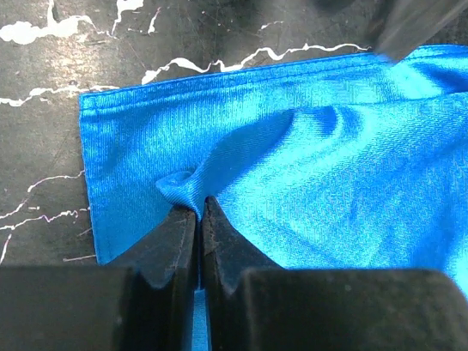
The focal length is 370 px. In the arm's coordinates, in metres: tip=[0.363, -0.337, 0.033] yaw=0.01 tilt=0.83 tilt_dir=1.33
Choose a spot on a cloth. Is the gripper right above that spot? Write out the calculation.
Cloth: at (376, 165)
Spot straight below the gripper: (189, 193)
Error right in the picture: about 0.090 m
Error up in the picture: about 0.011 m
Picture right, in the arm's axes = (cos(yaw), sin(yaw)) = (cos(0.01), sin(0.01)) = (1.000, 0.010)
Picture up, in the arm's axes = (-sin(yaw), cos(yaw)) = (-0.010, 1.000)
Move = error right * picture right + error up * picture up = 0.090 * (1.000, 0.010) + 0.011 * (-0.010, 1.000) = (0.090, 0.012) m
New position = tip + move = (0.363, -0.337) + (0.090, 0.012) = (0.453, -0.325) m
Length of the move = sqrt(0.090^2 + 0.012^2) = 0.091 m
Lined up (within 0.02 m)? 0.091 >= 0.02, so no
